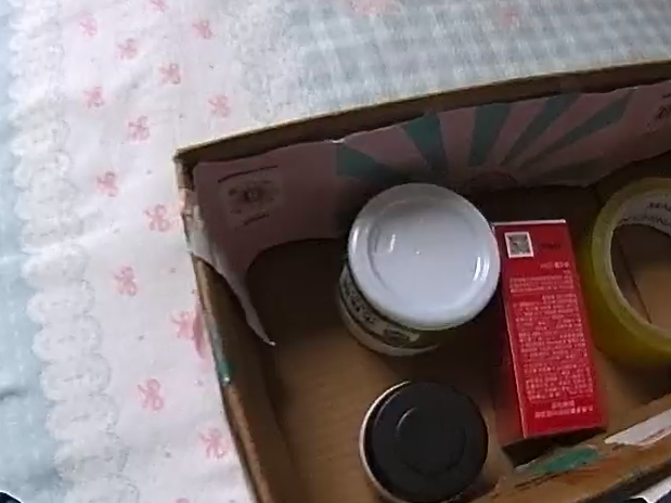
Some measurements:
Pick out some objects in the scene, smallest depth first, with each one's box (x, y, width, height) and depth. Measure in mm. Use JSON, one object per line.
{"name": "red box", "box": [493, 219, 112, 229], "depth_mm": 290}
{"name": "white round container", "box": [337, 183, 163, 174], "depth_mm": 291}

